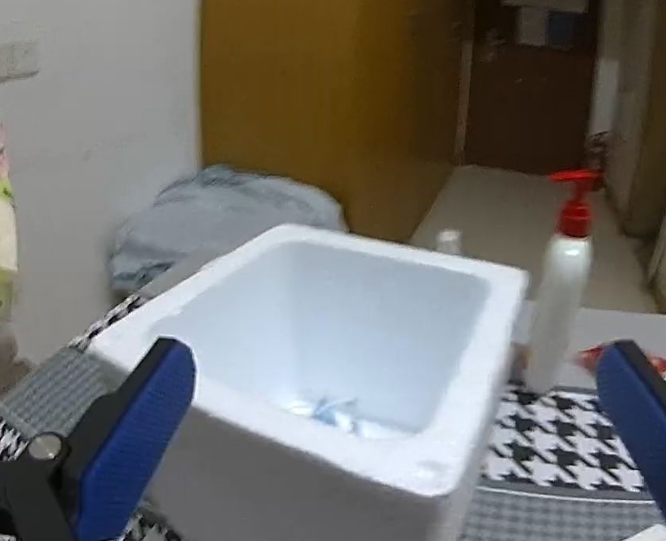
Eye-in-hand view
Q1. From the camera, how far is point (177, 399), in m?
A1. It's roughly 0.101 metres from the lens.

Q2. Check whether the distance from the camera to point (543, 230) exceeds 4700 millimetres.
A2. No.

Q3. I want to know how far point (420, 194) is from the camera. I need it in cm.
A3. 245.4 centimetres from the camera.

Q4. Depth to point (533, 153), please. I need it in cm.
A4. 335.6 centimetres from the camera.

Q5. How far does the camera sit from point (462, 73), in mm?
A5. That's 3279 millimetres.

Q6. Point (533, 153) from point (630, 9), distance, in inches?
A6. That's roughly 52.4 inches.

